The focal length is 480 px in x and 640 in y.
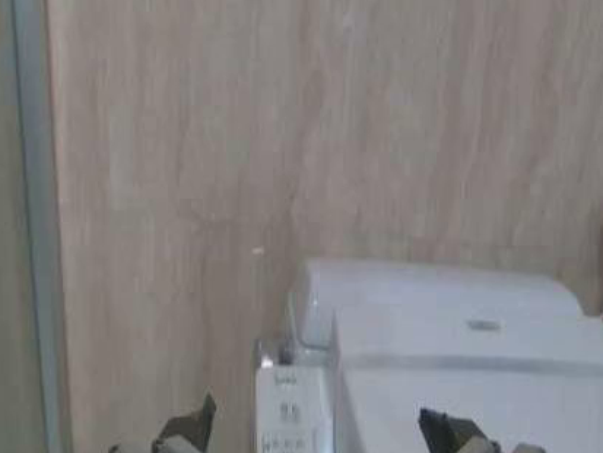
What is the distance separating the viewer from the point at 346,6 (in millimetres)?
713

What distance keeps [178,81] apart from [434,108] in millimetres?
396

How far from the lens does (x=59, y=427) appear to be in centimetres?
76.3

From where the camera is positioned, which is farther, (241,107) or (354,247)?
(354,247)

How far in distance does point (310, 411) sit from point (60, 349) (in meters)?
0.448

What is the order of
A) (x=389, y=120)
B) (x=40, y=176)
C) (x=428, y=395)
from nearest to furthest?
(x=428, y=395) → (x=40, y=176) → (x=389, y=120)

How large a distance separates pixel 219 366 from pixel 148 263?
0.179m

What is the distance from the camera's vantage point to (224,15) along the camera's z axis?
695 millimetres

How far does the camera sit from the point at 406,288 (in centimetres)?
66.6

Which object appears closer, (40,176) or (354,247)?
(40,176)

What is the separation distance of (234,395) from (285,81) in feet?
1.349

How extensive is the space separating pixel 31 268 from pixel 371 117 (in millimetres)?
541

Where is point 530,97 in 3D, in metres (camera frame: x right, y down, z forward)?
(0.372, -0.156, 0.780)

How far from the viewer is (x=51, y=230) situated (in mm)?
710

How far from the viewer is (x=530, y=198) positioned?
0.824 m

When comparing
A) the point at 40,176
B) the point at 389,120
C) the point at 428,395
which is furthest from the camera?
the point at 389,120

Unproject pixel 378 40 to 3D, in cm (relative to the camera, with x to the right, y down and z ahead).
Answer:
(11.6, -20.9, 72.9)

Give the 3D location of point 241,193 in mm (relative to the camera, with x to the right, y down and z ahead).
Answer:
(-96, -38, 754)

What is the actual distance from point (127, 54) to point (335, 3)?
0.304 metres

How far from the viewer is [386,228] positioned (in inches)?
31.60

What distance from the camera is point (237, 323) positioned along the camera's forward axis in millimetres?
799

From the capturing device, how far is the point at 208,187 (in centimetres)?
74.5

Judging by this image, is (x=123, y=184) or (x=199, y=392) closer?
(x=123, y=184)
